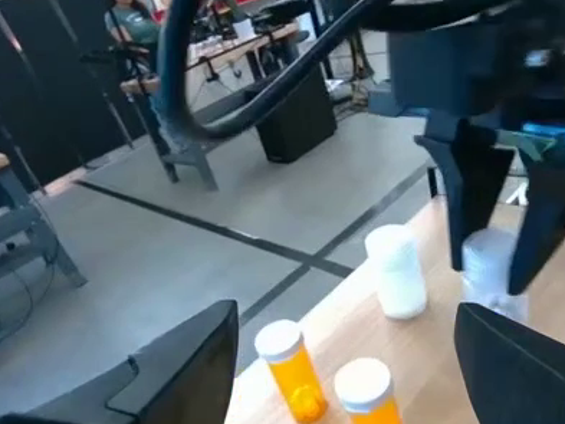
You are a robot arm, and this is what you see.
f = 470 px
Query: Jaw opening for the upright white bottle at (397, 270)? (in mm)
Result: 32 mm or so.
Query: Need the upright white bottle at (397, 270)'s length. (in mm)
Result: Roughly 67 mm.
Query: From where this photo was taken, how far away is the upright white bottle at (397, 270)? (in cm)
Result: About 31.0 cm from the camera.
